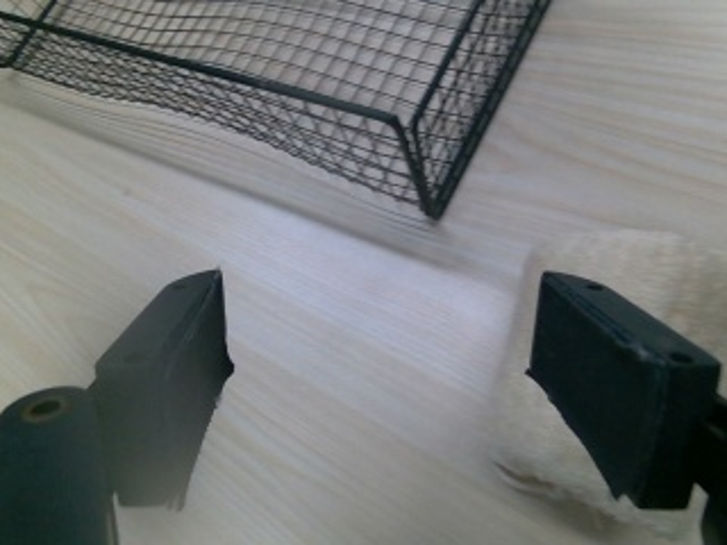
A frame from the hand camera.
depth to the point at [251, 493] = 21.2cm
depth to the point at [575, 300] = 8.9cm
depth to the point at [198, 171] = 28.2cm
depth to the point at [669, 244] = 14.2cm
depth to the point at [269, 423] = 22.1cm
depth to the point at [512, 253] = 21.9cm
